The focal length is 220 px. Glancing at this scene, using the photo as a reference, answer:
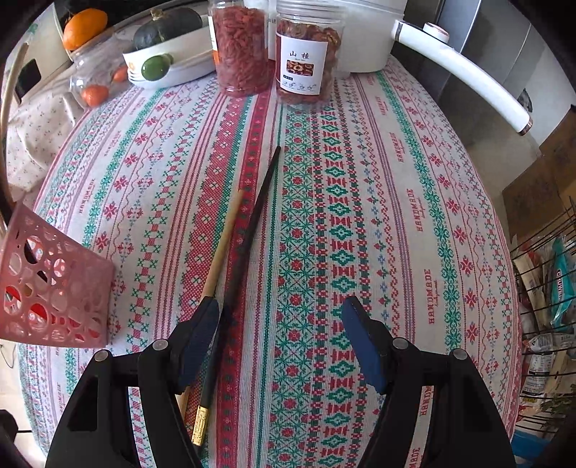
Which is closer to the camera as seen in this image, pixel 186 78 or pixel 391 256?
pixel 391 256

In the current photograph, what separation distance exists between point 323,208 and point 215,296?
0.094m

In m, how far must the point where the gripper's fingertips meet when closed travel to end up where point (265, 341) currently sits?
0.025

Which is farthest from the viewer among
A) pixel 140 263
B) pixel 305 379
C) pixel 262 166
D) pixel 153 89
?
pixel 153 89

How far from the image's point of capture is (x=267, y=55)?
0.170 meters

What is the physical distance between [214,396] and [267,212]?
127mm

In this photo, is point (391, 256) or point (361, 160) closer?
point (391, 256)

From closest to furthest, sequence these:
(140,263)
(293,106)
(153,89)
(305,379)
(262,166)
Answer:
(305,379) → (140,263) → (262,166) → (293,106) → (153,89)

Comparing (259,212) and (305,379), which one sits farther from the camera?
(259,212)

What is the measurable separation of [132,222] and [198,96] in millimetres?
166

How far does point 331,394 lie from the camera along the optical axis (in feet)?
0.358

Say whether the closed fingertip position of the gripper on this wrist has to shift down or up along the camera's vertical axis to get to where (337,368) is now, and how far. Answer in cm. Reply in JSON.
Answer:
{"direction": "down", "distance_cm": 3.9}

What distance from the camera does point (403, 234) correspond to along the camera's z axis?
0.148 meters

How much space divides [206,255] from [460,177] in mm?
259

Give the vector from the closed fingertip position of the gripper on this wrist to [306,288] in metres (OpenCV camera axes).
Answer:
(0.014, -0.009, 0.005)

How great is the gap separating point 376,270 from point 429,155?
149 millimetres

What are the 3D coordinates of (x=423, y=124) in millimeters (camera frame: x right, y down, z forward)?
(173, -146, 200)

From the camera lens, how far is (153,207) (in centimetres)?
15.3

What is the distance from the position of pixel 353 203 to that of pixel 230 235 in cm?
9.1

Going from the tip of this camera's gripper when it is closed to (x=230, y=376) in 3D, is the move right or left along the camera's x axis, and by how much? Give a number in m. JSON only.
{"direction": "left", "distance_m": 0.032}

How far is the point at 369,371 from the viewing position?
0.070 metres

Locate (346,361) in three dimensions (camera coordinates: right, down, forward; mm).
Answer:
(40, 72, 117)

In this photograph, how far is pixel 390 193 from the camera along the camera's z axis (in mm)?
161

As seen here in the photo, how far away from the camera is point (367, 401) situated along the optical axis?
0.347ft

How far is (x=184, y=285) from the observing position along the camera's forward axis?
5.23 inches

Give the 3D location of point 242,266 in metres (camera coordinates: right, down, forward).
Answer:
(-0.025, 0.015, 0.138)

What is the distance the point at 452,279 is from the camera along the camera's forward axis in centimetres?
13.4
